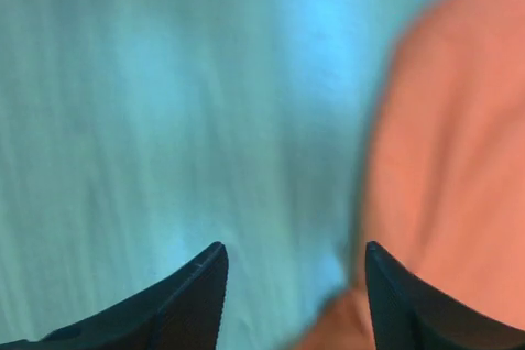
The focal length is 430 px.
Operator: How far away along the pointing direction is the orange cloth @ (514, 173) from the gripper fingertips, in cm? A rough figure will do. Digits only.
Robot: 9
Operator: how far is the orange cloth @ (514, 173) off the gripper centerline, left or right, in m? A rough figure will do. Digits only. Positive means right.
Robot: 0.12
